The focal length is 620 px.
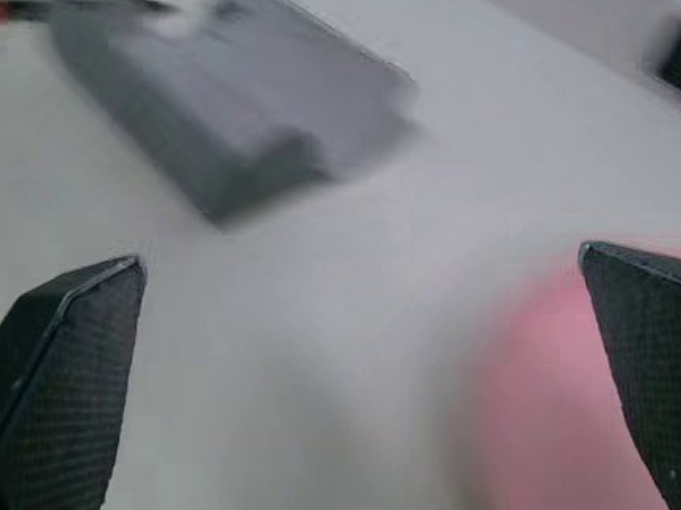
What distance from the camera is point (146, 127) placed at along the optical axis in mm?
255

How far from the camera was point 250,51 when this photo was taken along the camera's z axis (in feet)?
1.12

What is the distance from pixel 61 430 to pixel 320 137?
24.1cm

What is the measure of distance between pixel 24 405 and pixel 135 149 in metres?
0.22

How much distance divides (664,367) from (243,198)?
0.19m

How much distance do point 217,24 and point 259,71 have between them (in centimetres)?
5.4

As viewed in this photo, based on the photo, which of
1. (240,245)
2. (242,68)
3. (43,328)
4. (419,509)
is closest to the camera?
(43,328)

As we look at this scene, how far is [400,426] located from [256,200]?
11.4 centimetres

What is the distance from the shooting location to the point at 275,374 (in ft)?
0.64

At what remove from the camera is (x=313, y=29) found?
35.7 cm

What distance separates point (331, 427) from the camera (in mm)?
184

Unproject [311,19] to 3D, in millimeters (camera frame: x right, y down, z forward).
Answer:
(-17, -139, 358)

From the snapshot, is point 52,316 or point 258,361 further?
point 258,361

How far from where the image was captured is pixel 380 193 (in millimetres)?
274

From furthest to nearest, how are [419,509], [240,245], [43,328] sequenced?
1. [240,245]
2. [419,509]
3. [43,328]

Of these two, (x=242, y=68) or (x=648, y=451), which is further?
(x=242, y=68)

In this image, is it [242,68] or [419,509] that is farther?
[242,68]

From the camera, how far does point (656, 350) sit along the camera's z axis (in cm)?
8.3

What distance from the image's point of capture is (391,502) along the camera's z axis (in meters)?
0.17

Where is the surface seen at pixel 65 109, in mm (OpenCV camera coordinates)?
(-130, -69, 279)

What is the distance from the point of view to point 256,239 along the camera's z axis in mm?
240

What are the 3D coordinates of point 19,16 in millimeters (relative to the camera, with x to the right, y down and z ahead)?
(-178, -132, 324)

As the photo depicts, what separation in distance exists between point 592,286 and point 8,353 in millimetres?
86
